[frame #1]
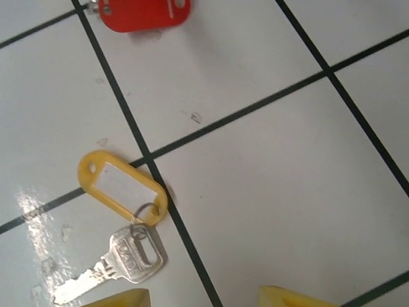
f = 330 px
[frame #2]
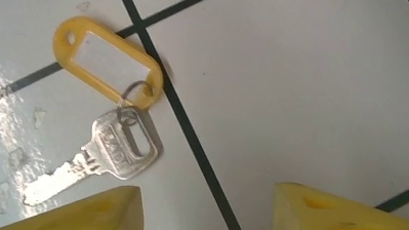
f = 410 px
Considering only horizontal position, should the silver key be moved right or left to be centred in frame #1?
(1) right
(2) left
(1)
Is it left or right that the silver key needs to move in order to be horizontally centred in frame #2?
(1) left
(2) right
(2)
